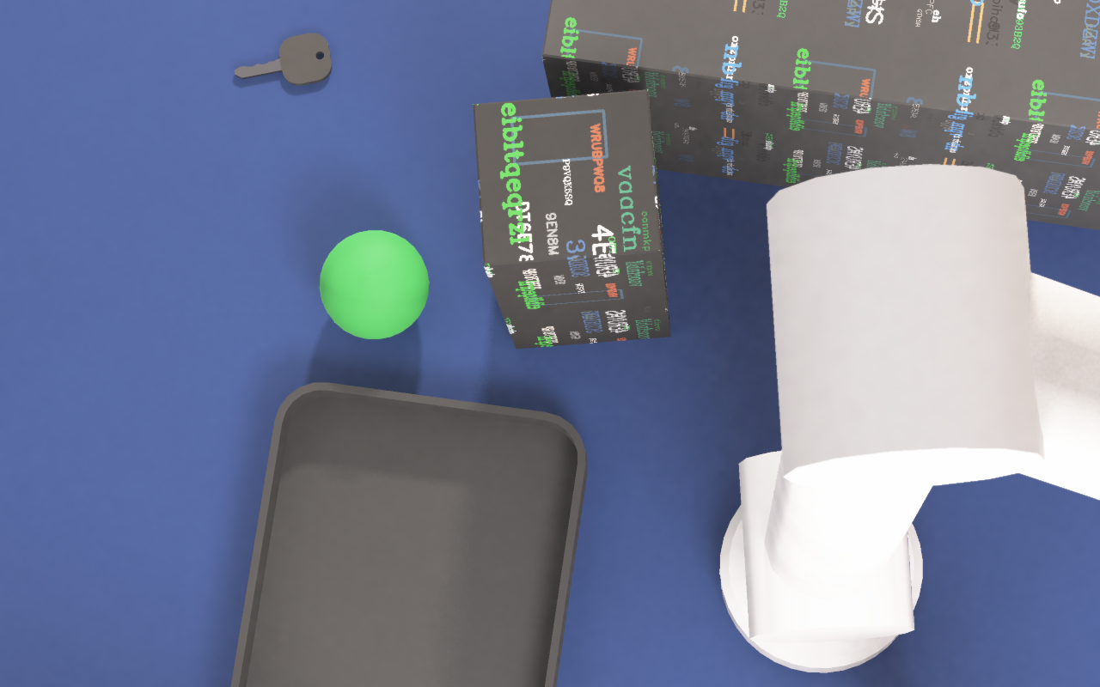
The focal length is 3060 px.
(1) Is the box seen at (x=572, y=218) more than 260 cm from where the picture was taken? Format: JSON
Solution: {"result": false}
(2) Please verify whether the lens is less than 280 cm from the key seen at (x=296, y=61). Format: JSON
Solution: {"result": true}
(3) Depth to the ball seen at (x=374, y=284), please. In centimeters, please. Format: JSON
Solution: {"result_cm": 137}
(4) I need to know if the surface at (x=1041, y=256) is closer than 300 cm to the camera. Format: JSON
Solution: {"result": true}
(5) How much distance separates the camera from the surface at (x=782, y=147)? In centimeters, please. Format: JSON
Solution: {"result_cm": 135}
(6) need distance the ball seen at (x=374, y=284) to the key seen at (x=296, y=61)
In centimeters, please. Format: JSON
Solution: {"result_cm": 13}
(7) Estimate, in the real 3D scene, the distance from the box seen at (x=572, y=218) to the surface at (x=1041, y=256). In centimeters, please. Format: JSON
Solution: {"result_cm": 28}
